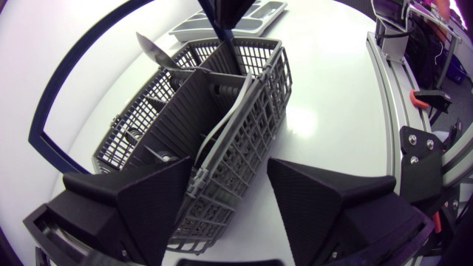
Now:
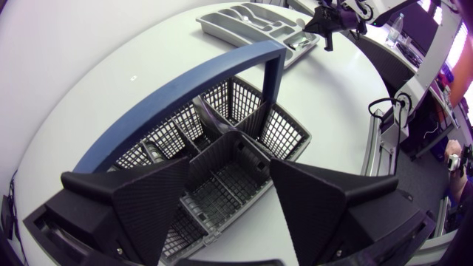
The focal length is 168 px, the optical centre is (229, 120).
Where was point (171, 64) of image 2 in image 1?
hidden
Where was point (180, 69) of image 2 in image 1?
hidden
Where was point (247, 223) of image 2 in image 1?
[262, 195]
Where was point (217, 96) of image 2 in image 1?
[186, 66]
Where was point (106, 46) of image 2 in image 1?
[99, 87]
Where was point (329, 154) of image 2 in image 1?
[335, 89]
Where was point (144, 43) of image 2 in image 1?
[132, 72]
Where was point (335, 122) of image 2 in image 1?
[329, 59]
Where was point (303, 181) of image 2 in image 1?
on the gripper
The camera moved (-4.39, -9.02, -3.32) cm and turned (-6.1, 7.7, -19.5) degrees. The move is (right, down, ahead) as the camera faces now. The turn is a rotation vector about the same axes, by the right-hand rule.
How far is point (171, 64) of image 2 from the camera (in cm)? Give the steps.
In image 1: hidden, so can't triangulate
Depth ≈ 44.2 cm
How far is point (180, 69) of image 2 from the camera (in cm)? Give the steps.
In image 1: hidden, so can't triangulate
Depth ≈ 42.9 cm
